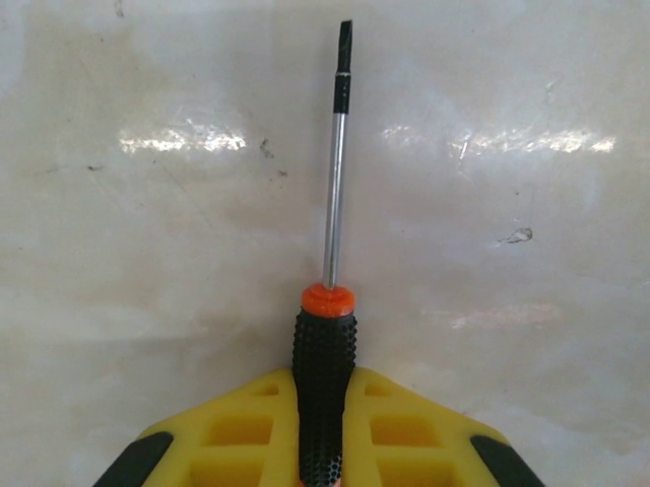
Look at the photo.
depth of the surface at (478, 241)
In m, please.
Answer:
0.087 m, roughly.
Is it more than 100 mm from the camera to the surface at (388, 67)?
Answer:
no
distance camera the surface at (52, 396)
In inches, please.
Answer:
It's roughly 3.7 in from the lens.
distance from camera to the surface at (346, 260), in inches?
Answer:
Maybe 3.4 in.
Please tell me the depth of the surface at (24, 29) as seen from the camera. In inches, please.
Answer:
It's roughly 2.9 in from the lens.
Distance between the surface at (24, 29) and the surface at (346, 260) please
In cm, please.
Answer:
Around 7.7 cm, point to point.
